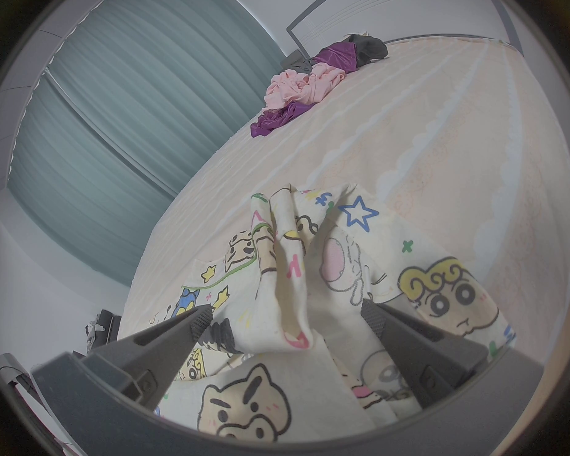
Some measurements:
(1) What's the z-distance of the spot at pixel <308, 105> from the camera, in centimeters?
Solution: I'd say 32.8 centimeters.
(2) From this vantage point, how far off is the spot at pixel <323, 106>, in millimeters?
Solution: Depth: 278 millimeters.
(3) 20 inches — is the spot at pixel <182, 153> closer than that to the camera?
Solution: No
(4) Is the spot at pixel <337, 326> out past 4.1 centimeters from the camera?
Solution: Yes
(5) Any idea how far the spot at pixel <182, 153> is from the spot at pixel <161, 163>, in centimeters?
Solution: It comes to 22.1 centimeters.
